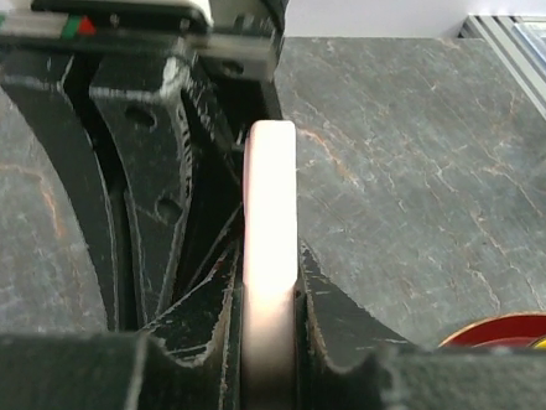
**Question:** Give an estimate of the distance between the point at 143,260 and the point at 117,398.
[a] 210mm
[b] 122mm
**Answer:** b

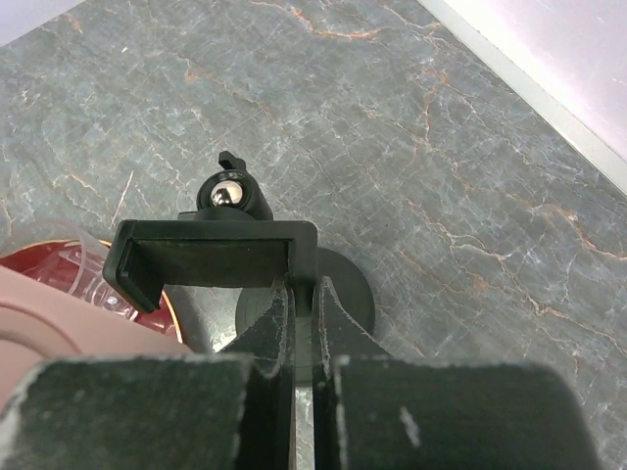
**Question:** Give an estimate of the distance between the point at 169,428 and the point at 462,334.
[a] 291mm
[b] 450mm
**Answer:** a

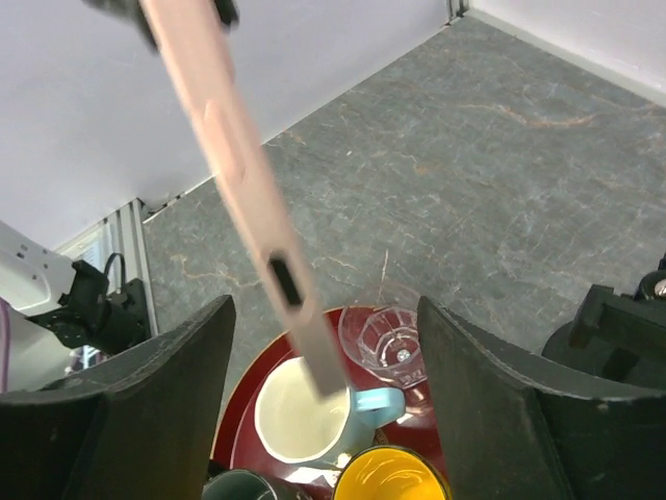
**Question:** Give an estimate of the distance between the point at 388,249 and the point at 512,275.
[a] 76mm
[b] 148mm
[c] 290mm
**Answer:** b

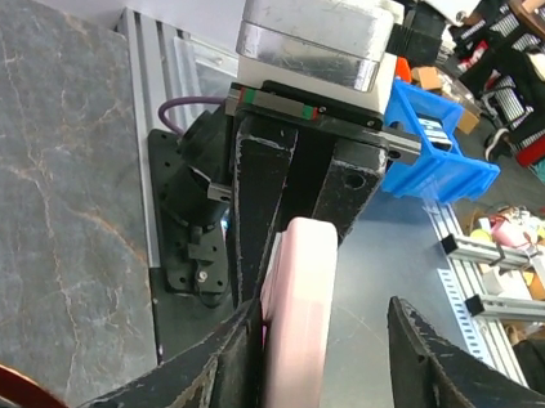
**Question:** Give an estimate of the distance between the point at 266,77 and the point at 539,81.
[a] 3772mm
[b] 1823mm
**Answer:** a

